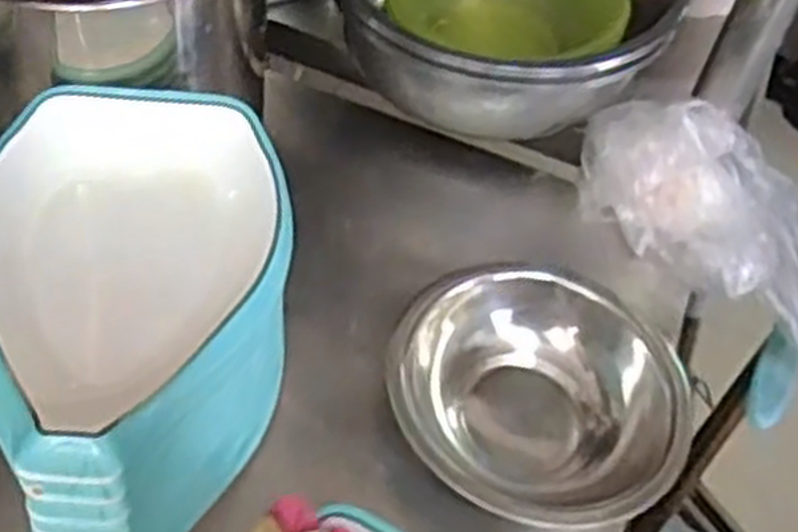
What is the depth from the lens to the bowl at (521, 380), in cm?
62.0
